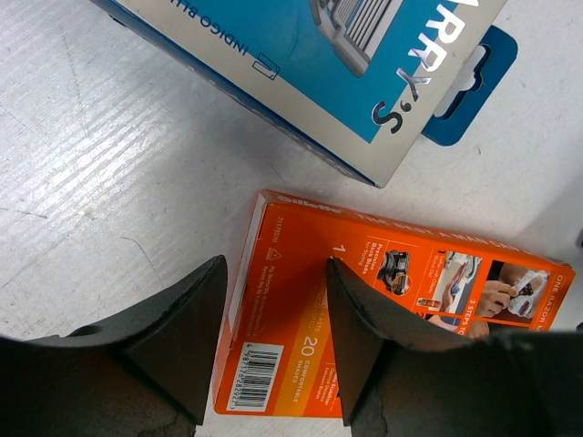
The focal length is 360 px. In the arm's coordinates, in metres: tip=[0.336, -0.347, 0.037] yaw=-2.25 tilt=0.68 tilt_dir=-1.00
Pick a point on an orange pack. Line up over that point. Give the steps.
Orange pack: pixel (475, 286)
Where the gripper would land: (277, 263)
Offset right in the picture ≈ 0.096 m
Offset up in the picture ≈ -0.017 m
Picture right, in the arm's axes = (cos(yaw), sin(yaw)) = (cos(-2.25), sin(-2.25)) = (-0.628, -0.778)
Picture up, in the arm's axes = (-sin(yaw), cos(yaw)) = (0.778, -0.628)
Move = offset right × picture right + offset up × picture up = 0.096 × (-0.628, -0.778) + (-0.017) × (0.778, -0.628) = (-0.074, -0.064) m
Target = tip + move = (0.336, -0.347) + (-0.074, -0.064) = (0.262, -0.411) m
Distance to move = √((-0.074)² + (-0.064)²) = 0.098 m
Already lined up (within 0.02 m)? 0.098 ≥ 0.02, so no
